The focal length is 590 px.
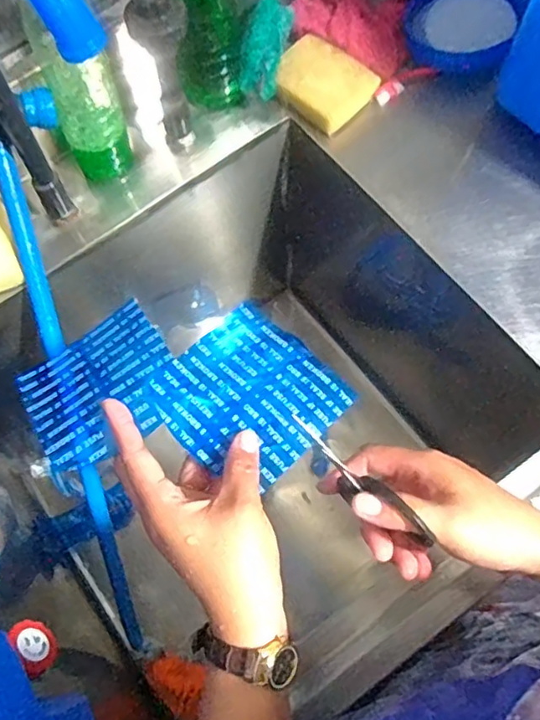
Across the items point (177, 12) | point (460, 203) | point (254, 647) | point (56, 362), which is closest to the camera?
point (254, 647)

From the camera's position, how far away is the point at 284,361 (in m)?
0.380

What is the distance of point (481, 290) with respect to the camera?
572 mm

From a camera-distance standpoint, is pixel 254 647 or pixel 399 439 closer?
pixel 254 647

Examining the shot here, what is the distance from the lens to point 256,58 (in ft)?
2.022

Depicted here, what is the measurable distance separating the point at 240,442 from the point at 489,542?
152mm

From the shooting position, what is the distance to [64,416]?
364 mm

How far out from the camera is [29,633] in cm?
40.8

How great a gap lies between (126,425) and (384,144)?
0.445 m

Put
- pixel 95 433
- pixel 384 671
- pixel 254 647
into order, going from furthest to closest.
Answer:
pixel 384 671 > pixel 95 433 > pixel 254 647

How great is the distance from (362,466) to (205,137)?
44.8 centimetres

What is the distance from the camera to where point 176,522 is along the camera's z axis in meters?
0.312

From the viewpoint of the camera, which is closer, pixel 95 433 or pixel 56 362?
pixel 95 433

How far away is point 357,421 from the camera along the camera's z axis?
88.6cm

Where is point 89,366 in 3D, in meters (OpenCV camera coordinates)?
(-0.120, 0.005, 0.386)

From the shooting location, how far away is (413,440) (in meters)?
0.866

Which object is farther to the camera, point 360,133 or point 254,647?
point 360,133

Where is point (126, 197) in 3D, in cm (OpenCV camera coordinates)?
(-16.3, -18.2, 67.9)

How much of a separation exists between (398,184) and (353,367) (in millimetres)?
354

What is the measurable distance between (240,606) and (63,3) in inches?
11.21

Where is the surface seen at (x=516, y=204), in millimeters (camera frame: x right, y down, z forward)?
(243, -150, 611)

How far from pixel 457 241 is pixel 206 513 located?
1.325 ft

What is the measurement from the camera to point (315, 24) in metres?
0.664
